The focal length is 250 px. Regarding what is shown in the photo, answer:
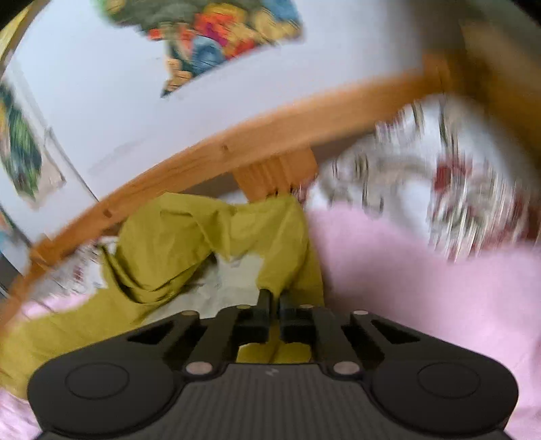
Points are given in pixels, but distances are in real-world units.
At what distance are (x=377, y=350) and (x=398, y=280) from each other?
0.392 feet

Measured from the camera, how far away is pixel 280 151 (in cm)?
32.1

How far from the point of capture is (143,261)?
0.310 meters

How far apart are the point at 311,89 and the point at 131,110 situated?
0.311 meters

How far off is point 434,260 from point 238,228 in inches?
6.73

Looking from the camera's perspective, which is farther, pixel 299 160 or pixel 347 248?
pixel 299 160

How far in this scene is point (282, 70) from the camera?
30.4 centimetres

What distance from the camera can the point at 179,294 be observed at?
0.340m

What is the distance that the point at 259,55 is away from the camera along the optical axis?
290 mm

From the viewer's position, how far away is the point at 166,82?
1.057 ft

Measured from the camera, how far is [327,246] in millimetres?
221

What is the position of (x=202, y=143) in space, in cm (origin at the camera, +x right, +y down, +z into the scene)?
(-9.8, -13.3, 32.7)

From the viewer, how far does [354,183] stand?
0.227 m

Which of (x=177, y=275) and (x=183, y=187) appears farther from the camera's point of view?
(x=183, y=187)

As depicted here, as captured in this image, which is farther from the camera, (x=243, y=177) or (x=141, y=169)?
(x=141, y=169)

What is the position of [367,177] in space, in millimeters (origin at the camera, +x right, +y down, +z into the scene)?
(88, -54, 214)

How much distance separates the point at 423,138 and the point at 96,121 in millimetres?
528

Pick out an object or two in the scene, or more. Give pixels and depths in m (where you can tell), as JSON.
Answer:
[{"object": "shoulder", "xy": [287, 244]}, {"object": "hood", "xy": [176, 237], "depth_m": 0.282}]
